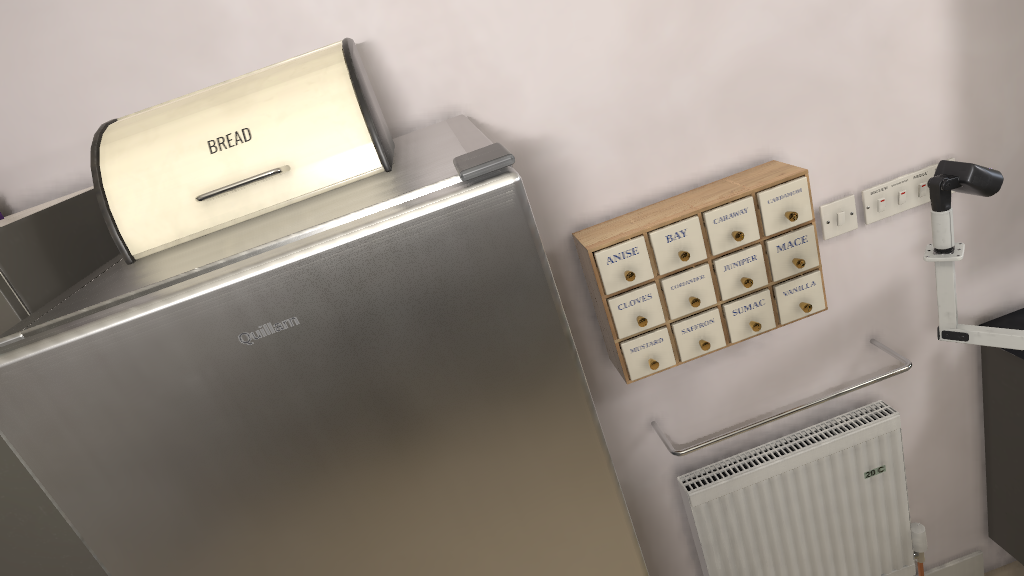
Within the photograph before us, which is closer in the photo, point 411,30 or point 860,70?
point 411,30

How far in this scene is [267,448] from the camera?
2.305ft

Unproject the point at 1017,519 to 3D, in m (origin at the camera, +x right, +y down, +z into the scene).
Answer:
(1.421, 0.651, 1.779)

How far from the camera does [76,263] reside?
36.78 inches

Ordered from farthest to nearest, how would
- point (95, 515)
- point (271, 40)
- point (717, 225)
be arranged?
point (717, 225) → point (271, 40) → point (95, 515)

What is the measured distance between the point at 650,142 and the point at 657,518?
1.00 metres

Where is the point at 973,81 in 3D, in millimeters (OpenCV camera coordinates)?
(1036, -464, 1421)

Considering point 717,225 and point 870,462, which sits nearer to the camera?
point 717,225

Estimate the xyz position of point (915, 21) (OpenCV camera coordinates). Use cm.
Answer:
(86.3, -57.0, 135.4)

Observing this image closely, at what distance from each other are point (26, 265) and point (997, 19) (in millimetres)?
1867

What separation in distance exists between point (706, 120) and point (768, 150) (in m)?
0.17

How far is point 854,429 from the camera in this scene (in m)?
1.58

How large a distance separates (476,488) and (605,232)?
2.331 ft

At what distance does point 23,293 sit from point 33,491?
28.1 cm

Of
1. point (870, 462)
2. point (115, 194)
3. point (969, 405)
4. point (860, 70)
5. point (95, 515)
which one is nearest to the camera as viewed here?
point (95, 515)

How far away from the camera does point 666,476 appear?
166.4cm

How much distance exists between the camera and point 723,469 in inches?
63.06

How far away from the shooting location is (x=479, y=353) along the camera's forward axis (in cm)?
70.4

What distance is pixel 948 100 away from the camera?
1.43 m

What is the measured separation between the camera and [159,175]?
84.8 centimetres

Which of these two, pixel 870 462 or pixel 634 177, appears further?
pixel 870 462

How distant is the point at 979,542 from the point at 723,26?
1.77m

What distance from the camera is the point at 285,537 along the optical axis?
745 millimetres
